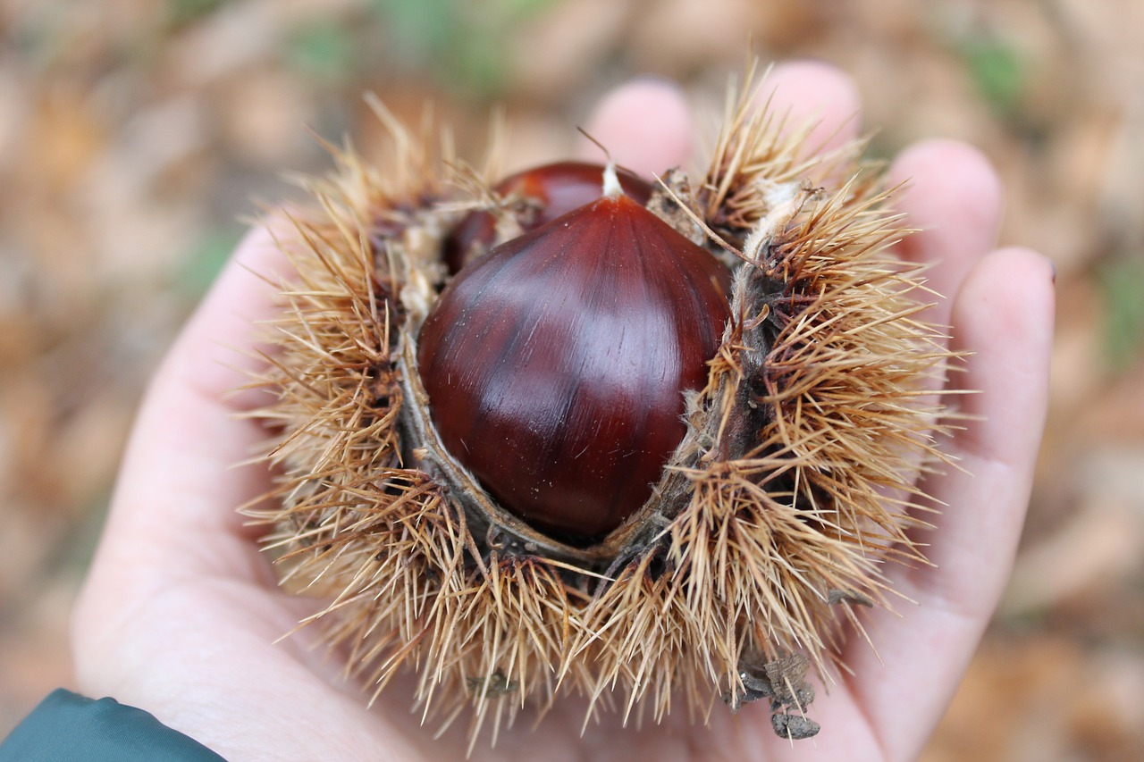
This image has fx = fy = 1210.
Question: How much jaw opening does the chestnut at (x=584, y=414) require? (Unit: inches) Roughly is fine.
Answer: 3

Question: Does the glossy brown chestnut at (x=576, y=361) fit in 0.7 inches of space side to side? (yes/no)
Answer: No.

